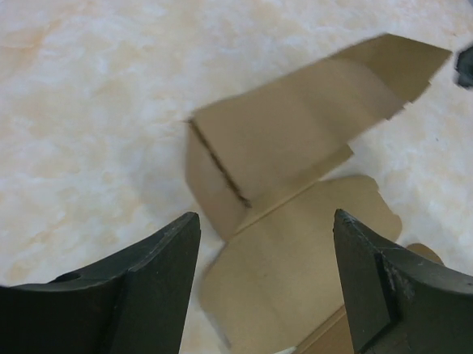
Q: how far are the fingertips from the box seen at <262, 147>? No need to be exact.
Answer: 46 millimetres
